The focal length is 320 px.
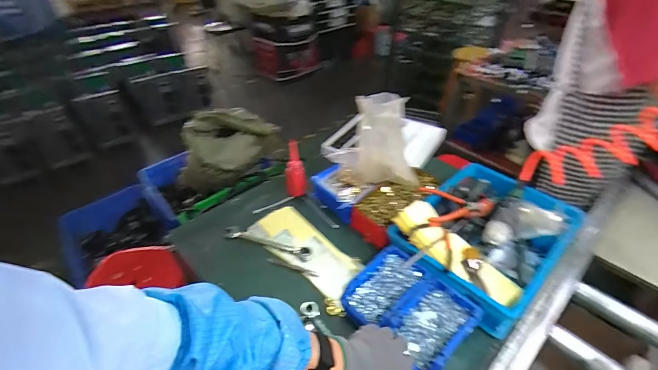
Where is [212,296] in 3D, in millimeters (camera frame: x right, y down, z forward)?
(-119, 114, 329)

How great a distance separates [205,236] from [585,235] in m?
0.927

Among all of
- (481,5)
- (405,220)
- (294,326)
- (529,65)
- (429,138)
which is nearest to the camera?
(294,326)

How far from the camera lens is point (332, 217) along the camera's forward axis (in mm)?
824

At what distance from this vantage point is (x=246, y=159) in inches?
59.59

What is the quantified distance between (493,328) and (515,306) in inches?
2.17

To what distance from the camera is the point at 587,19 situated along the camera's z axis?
2.618 ft

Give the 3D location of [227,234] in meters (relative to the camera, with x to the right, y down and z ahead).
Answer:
(-0.245, 0.120, 0.774)

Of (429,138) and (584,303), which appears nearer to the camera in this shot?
(584,303)

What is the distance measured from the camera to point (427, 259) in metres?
0.623

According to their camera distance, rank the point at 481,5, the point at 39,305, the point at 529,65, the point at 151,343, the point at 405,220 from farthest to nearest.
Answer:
1. the point at 481,5
2. the point at 529,65
3. the point at 405,220
4. the point at 151,343
5. the point at 39,305

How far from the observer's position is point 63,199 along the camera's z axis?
167.9 cm

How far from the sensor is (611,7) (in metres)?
0.733

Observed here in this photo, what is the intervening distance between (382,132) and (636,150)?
2.413ft

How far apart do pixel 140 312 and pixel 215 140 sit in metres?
1.289

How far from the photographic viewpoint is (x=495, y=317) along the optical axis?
1.879 feet

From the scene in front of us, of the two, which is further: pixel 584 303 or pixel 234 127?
pixel 234 127

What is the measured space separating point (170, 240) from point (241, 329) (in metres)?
0.551

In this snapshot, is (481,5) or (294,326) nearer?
(294,326)

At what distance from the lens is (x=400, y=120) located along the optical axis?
1097mm

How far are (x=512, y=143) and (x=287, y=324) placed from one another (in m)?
1.654

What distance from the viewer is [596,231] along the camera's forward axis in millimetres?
800

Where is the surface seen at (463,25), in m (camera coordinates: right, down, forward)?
(0.919, -1.086, 2.184)
